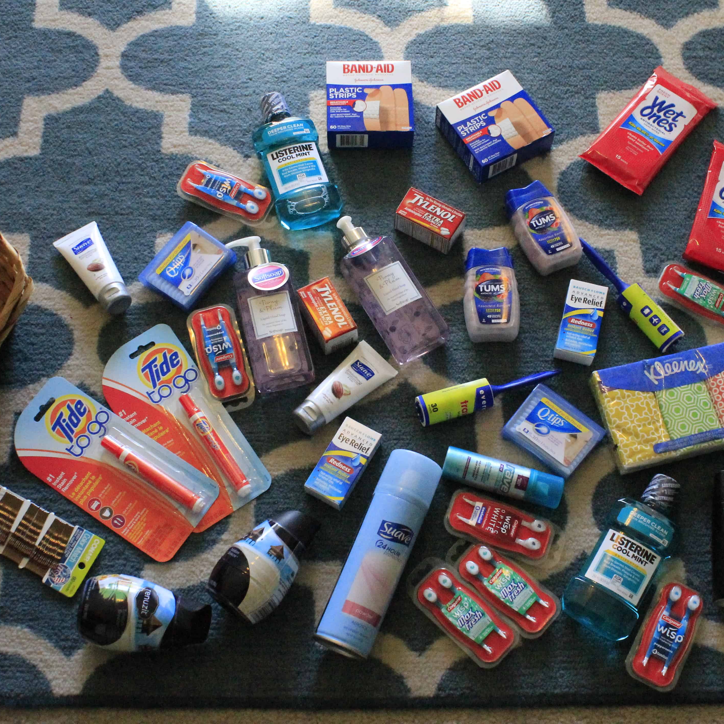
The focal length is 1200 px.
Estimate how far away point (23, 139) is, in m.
1.430
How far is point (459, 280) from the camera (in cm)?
136.6
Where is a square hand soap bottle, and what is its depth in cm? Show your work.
Pixel: (271, 321)
Opposite edges: (250, 237), (287, 389)
Size in pixels = √((287 − 250)² + (389 − 237)²) = 156 px
Real size ≈ 17.1 cm
Depth = focal length × real size ÷ size in pixels = 1200 × 17.1 ÷ 156 = 131.5 cm
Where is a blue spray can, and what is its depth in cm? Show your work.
Pixel: (378, 554)
Opposite edges: (338, 651), (419, 454)
Size in pixels = √((419 − 338)² + (651 − 454)²) = 213 px
Real size ≈ 21.6 cm
Depth = focal length × real size ÷ size in pixels = 1200 × 21.6 ÷ 213 = 121.7 cm
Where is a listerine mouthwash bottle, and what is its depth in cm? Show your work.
Pixel: (624, 563)
Opposite edges: (589, 629), (668, 477)
Size in pixels = √((668 − 589)² + (629 − 477)²) = 171 px
Real size ≈ 17.3 cm
Depth = focal length × real size ÷ size in pixels = 1200 × 17.3 ÷ 171 = 121.4 cm
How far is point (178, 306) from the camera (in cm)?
134.4
